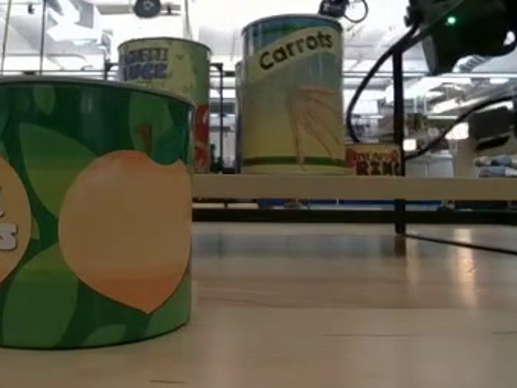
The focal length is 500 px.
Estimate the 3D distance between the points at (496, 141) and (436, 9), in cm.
12.9
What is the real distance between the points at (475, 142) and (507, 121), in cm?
3.0
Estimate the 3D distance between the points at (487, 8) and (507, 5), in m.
0.038
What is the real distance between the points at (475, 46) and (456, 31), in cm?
2.3
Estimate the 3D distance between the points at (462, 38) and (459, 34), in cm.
0.5
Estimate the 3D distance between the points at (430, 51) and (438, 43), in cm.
1.0
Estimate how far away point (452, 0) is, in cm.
44.3
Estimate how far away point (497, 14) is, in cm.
42.3
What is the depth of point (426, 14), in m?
0.443
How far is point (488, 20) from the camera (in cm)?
42.5
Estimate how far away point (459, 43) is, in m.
0.437
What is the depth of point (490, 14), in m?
0.425
